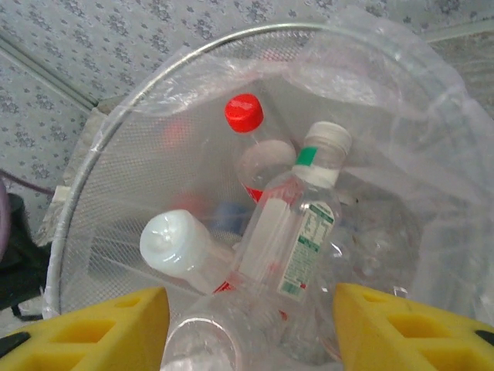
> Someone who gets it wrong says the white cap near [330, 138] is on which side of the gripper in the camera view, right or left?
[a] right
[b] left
[b] left
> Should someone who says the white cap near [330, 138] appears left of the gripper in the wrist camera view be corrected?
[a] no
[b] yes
[b] yes
